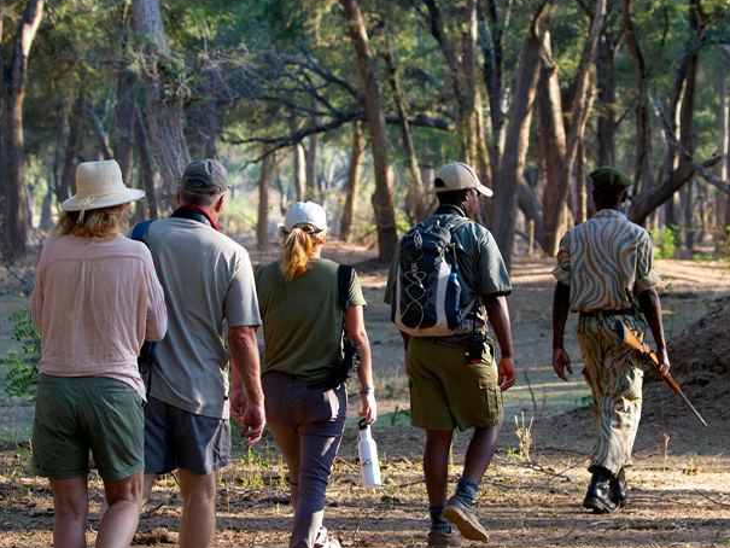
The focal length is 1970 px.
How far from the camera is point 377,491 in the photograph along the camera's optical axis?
12554 mm

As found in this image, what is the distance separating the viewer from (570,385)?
77.6 ft

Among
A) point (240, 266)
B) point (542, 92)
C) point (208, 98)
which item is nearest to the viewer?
point (240, 266)

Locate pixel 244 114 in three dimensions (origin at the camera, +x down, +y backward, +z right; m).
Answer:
(-4.11, -50.70, -3.10)

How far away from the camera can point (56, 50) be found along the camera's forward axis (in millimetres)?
51177

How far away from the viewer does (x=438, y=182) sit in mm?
9985

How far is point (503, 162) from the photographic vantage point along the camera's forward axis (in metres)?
39.0

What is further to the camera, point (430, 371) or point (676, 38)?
point (676, 38)

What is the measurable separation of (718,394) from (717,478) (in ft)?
13.0

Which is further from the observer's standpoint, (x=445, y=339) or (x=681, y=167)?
(x=681, y=167)

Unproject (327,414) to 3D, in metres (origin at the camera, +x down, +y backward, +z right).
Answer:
(0.60, -8.47, -0.16)

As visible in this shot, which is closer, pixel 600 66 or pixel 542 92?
pixel 542 92

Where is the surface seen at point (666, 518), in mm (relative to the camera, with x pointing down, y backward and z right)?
(1359, -10941, 1678)

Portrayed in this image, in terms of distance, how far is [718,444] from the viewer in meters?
15.6

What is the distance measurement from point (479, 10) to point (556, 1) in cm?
405

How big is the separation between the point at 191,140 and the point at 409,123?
231 inches

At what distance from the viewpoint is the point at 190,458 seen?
7.41 m

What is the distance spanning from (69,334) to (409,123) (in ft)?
150

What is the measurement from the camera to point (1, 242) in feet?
171

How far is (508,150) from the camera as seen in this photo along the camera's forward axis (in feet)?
127

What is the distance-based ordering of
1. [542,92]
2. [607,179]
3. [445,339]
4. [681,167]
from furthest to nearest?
[542,92], [681,167], [607,179], [445,339]

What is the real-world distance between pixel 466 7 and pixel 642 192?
22.9 feet

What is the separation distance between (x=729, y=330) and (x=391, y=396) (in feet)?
16.0
